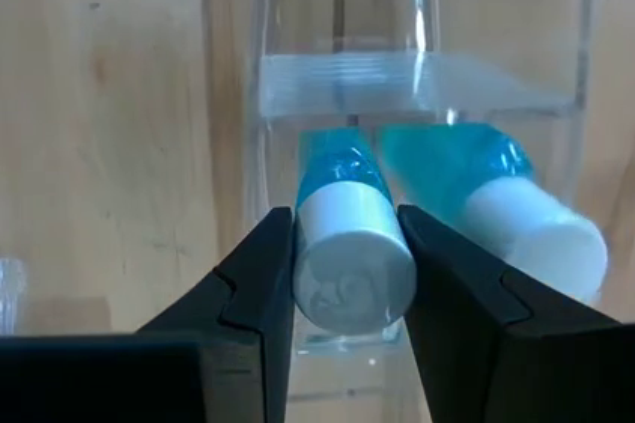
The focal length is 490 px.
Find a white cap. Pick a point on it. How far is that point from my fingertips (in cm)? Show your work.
Where the fingertips would meet: at (354, 232), depth ~ 10.9 cm
White cap: at (355, 271), depth ~ 8.1 cm
Forward = object depth - fingertip depth = 8.1 - 10.9 = -2.8 cm
Right of the fingertips ~ -0.2 cm
Down from the fingertips ~ 0.2 cm
Distance = sqrt(forward**2 + right**2 + down**2) = sqrt((-2.8)**2 + (-0.2)**2 + 0.2**2) = 2.8 cm
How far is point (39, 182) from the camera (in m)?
0.162
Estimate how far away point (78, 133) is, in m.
0.159
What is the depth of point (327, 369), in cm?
19.4
